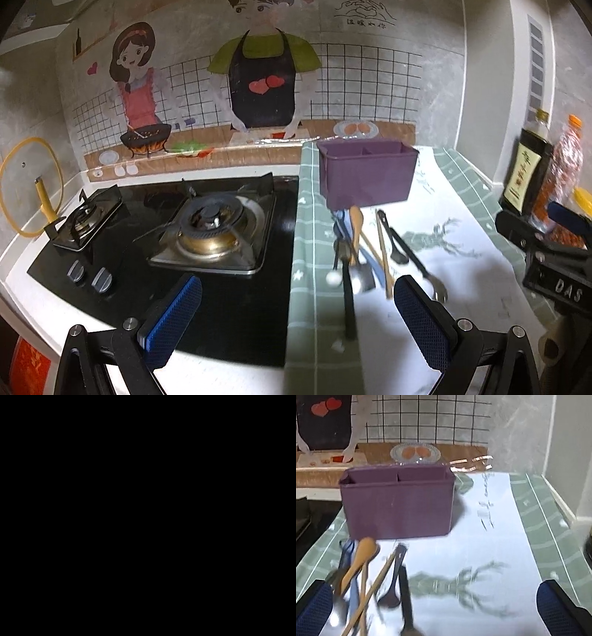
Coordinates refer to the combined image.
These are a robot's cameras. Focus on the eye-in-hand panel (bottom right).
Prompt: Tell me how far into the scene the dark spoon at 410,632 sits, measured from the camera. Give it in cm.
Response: Maybe 25.9 cm.

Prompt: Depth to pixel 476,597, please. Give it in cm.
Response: Approximately 31.3 cm.

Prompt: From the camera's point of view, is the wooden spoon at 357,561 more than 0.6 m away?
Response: No

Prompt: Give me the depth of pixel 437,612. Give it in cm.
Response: Around 28.9 cm.

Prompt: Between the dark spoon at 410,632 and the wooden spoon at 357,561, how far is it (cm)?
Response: ~13.9 cm

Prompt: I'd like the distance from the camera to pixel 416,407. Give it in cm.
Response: I'd say 49.5 cm.

